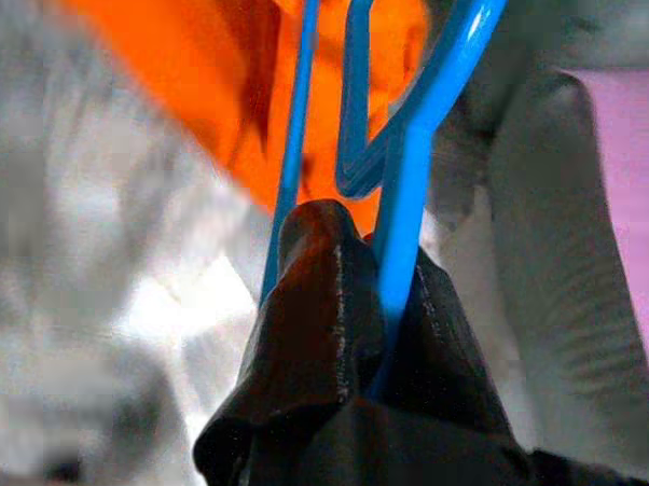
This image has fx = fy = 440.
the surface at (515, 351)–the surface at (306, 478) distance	34.4 inches
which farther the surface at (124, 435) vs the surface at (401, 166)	the surface at (124, 435)
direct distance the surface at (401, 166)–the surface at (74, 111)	45.3 inches
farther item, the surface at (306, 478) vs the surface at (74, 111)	the surface at (74, 111)
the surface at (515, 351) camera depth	32.8 inches
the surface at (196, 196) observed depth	39.3 inches
